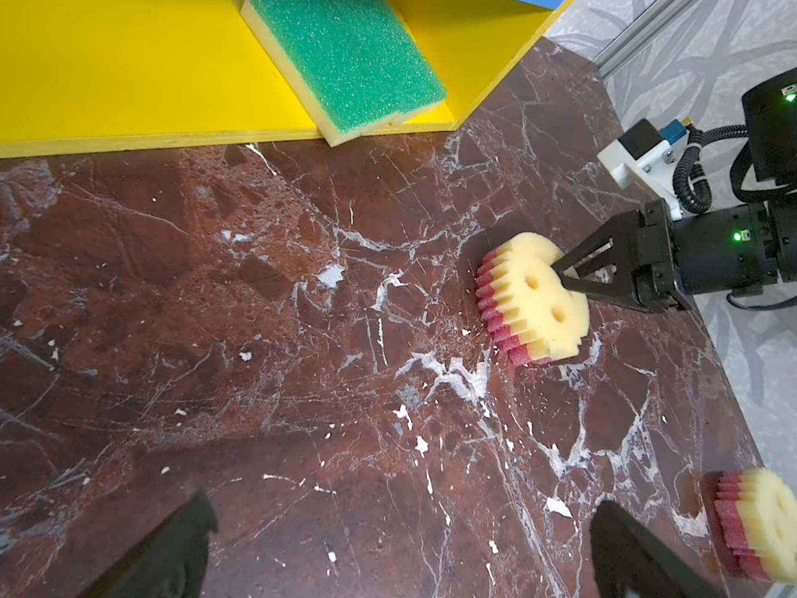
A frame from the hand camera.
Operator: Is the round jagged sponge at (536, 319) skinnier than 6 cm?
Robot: No.
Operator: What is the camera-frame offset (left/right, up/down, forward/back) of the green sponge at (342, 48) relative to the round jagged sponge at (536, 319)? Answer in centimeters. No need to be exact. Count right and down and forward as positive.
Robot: [-15, -20, 0]
